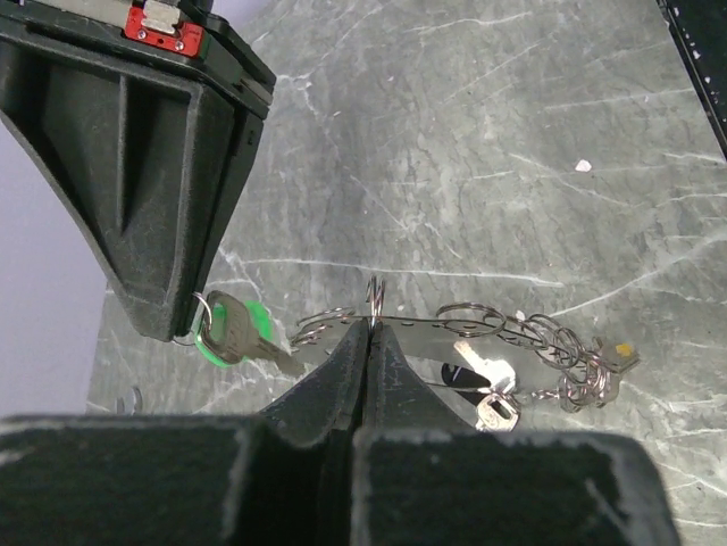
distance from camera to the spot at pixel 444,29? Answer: 43.2 centimetres
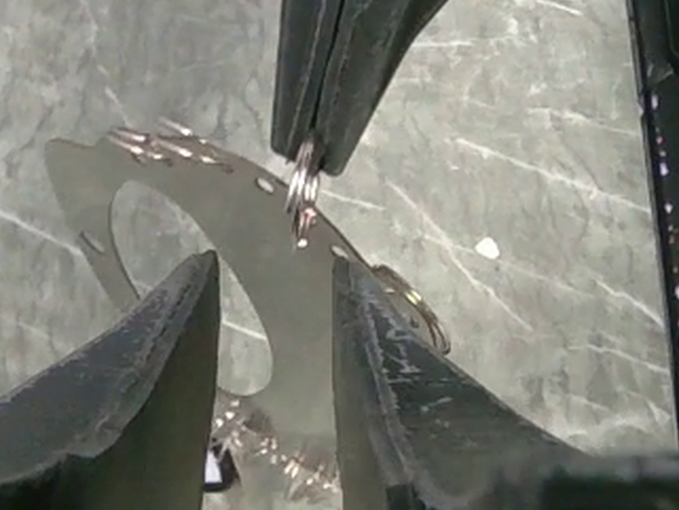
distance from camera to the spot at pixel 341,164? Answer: 16.2 centimetres
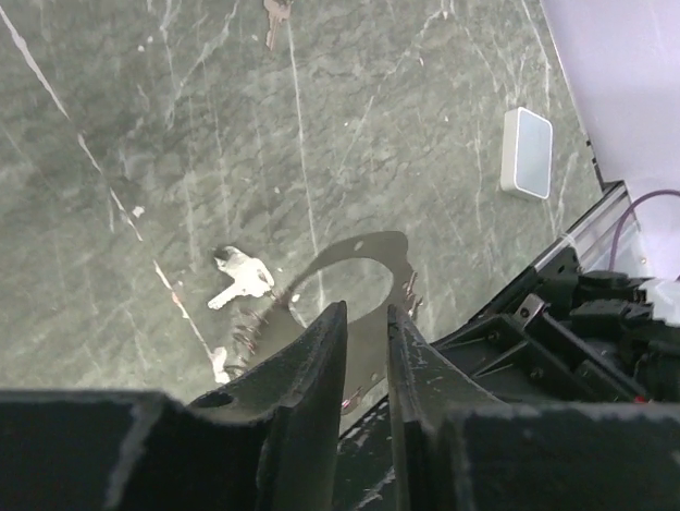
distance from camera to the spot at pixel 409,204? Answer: 48.8 centimetres
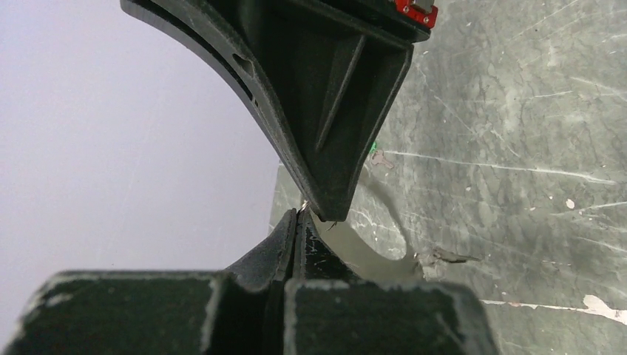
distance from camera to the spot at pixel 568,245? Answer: 26.0 centimetres
